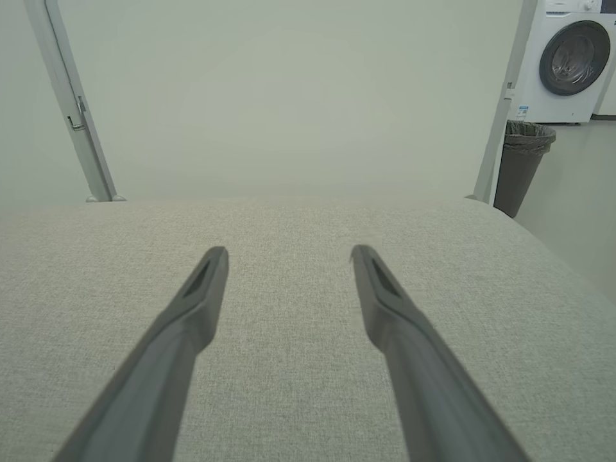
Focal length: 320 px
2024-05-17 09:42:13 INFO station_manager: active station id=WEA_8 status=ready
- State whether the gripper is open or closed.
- The gripper is open.
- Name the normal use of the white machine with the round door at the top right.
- Washing clothes
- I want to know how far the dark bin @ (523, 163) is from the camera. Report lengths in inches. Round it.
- 43 in
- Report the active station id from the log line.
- WEA_8
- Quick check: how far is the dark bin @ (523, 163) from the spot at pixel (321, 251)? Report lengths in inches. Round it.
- 41 in
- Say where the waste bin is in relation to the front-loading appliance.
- The waste bin is below and to the left of the appliance.
